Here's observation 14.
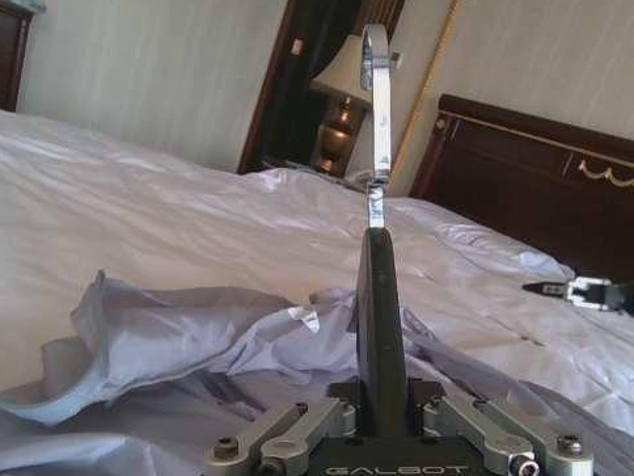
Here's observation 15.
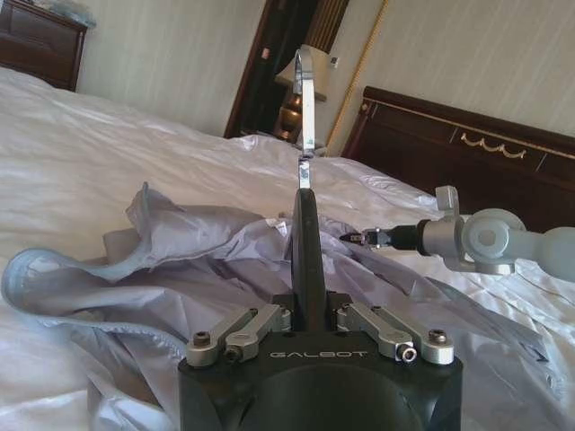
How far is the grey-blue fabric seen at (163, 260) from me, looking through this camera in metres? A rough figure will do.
approx. 0.3 m

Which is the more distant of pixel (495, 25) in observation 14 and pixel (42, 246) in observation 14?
pixel (495, 25) in observation 14

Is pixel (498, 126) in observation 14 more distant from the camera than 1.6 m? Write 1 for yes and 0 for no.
1

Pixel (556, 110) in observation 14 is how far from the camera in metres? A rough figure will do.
approx. 2.2 m

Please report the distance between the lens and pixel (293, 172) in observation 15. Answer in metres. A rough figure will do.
approx. 1.6 m

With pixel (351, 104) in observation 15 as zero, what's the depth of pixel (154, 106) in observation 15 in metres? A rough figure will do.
approx. 0.7 m

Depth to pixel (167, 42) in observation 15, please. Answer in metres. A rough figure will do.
approx. 3.3 m

